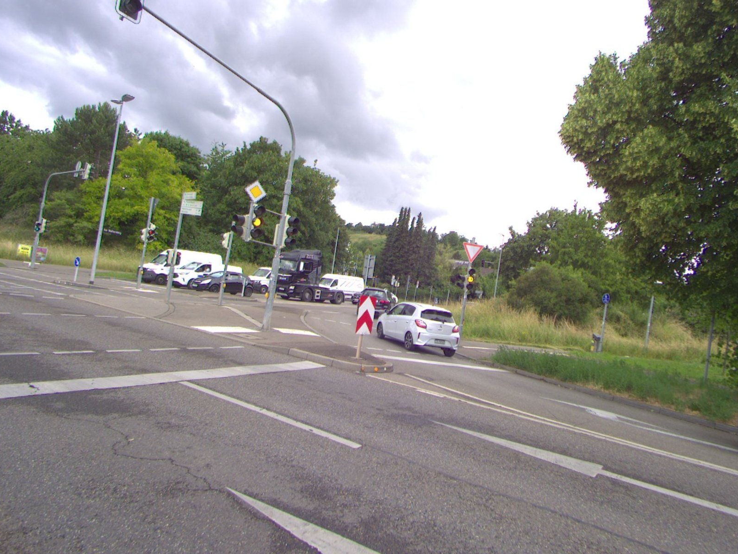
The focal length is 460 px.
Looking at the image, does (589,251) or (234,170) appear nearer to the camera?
(589,251)

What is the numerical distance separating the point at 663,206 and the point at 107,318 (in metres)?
12.6

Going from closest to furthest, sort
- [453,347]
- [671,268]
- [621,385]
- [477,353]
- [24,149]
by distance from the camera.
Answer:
[621,385]
[671,268]
[453,347]
[477,353]
[24,149]

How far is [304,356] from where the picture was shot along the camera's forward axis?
8.95 meters

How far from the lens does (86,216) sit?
46129 millimetres

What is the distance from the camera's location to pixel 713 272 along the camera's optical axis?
32.2 feet

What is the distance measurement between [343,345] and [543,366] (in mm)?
5564

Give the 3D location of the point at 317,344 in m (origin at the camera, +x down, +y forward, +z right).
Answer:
(1.54, 10.79, -1.21)

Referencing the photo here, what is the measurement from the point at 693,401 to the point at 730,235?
11.7ft

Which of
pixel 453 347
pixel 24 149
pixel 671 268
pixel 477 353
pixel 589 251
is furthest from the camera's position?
pixel 24 149

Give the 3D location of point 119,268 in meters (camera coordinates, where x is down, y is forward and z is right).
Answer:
(-0.59, 38.45, -20.31)

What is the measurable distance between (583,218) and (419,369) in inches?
1171

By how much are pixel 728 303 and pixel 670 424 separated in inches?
178

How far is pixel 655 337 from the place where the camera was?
86.4ft

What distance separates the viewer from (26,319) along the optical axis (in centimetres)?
944

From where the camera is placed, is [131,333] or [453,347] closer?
[131,333]

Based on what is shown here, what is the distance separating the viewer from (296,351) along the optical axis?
9127 mm

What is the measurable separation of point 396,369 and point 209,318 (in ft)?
22.8

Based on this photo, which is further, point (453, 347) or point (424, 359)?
point (453, 347)

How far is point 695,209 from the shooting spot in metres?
9.58

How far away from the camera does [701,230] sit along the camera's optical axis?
9366 mm

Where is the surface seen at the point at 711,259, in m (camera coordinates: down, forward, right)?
(-0.38, 9.98, 7.82)

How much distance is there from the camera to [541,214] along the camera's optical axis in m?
45.8
